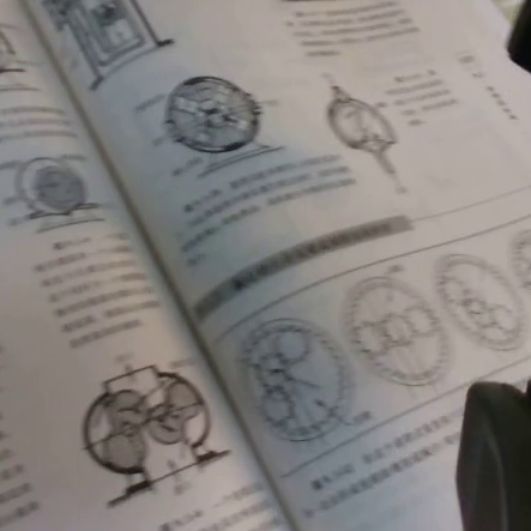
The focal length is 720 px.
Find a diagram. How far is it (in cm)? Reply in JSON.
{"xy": [149, 426], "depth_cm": 21.7}
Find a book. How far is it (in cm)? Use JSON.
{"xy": [210, 219], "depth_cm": 24.6}
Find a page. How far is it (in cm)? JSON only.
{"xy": [382, 230], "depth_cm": 26.3}
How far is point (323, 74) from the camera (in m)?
0.306
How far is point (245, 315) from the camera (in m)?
0.231
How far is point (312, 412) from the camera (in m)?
0.218
